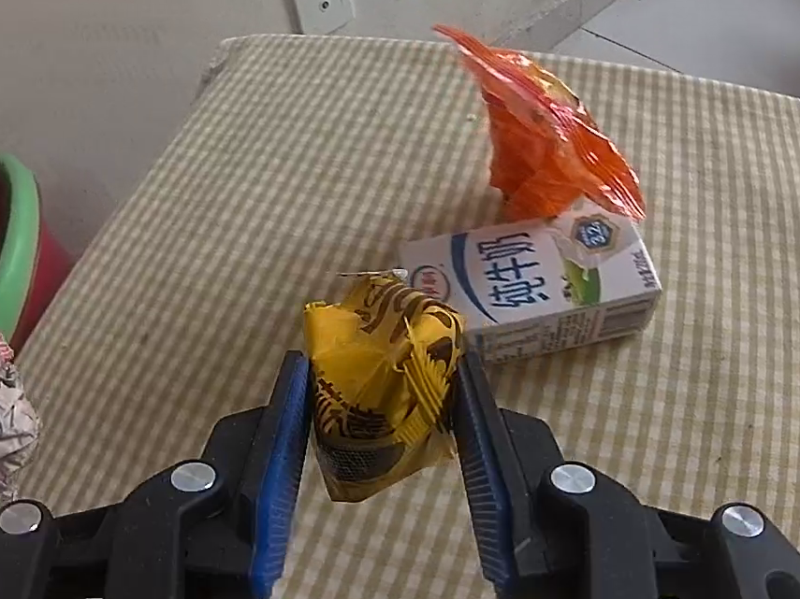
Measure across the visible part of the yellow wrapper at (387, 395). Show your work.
Real size ≈ 4.8 cm
Edges: (380, 273), (393, 485)
Apparent size = √((393 − 380)² + (485 − 273)²) = 212 px
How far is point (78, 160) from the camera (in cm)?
58.6
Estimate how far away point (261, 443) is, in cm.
8.3
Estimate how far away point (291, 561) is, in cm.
21.3
